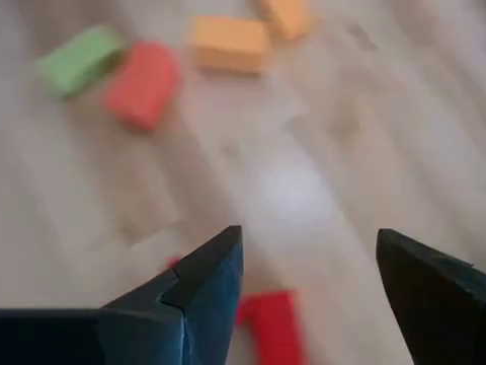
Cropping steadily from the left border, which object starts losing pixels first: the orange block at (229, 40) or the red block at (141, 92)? the red block
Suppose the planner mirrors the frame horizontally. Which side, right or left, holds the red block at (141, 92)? right
